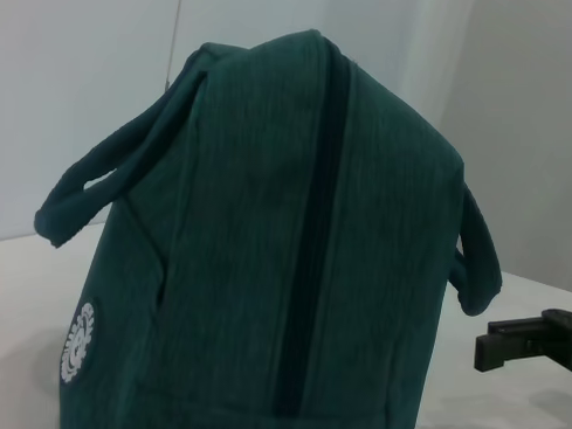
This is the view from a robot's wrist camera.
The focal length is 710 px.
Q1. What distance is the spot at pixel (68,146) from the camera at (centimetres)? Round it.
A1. 62 centimetres.

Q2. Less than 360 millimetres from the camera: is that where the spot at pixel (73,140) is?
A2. No.

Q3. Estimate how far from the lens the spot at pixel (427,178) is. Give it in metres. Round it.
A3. 0.29 metres.

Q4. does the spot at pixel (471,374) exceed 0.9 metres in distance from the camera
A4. No.

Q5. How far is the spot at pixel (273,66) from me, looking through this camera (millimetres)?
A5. 289 millimetres.

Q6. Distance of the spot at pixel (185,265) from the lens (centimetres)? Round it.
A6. 28 centimetres.

